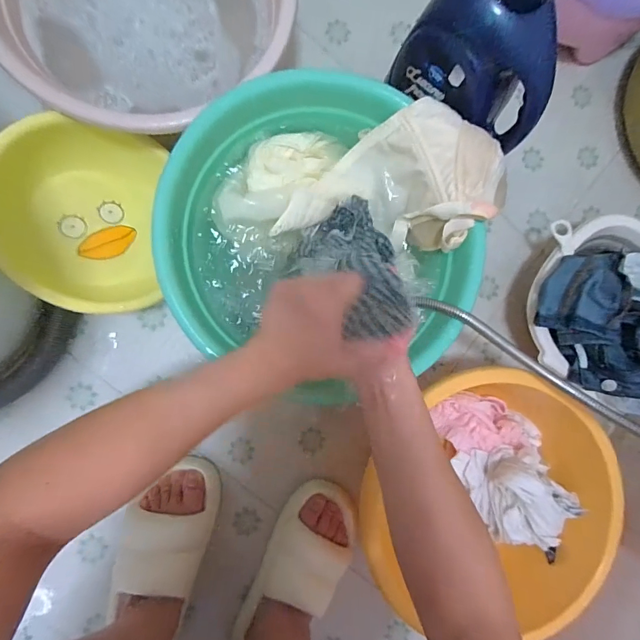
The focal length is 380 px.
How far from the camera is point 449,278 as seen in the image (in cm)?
50.0

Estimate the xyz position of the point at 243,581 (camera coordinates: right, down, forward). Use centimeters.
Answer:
(-11.0, 37.9, 55.0)

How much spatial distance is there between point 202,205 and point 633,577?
0.741 m

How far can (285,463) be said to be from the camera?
577mm

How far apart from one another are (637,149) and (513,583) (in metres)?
0.726

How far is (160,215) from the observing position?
1.356ft

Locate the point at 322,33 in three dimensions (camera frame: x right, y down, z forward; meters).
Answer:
(0.003, -0.452, 0.600)

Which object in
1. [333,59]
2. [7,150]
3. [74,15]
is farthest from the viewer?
[333,59]

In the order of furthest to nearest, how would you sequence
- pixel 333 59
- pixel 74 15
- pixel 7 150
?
pixel 333 59
pixel 74 15
pixel 7 150

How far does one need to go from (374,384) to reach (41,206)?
44.6cm

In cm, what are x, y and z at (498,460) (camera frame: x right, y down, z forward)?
(24.9, 19.7, 53.2)

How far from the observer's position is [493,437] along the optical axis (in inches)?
22.48

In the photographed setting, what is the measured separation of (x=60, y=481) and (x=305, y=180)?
0.399m

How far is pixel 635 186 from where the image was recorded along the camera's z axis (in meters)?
0.675

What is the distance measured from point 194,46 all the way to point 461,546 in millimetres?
634

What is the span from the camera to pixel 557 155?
0.646 meters

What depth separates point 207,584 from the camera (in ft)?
1.793

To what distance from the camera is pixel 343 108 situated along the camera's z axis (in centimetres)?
47.1

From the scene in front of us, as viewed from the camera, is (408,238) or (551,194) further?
(551,194)

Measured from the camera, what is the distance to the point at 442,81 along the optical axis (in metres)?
0.458

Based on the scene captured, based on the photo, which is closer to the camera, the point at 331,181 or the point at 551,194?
the point at 331,181

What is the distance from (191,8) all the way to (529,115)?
44.8 cm
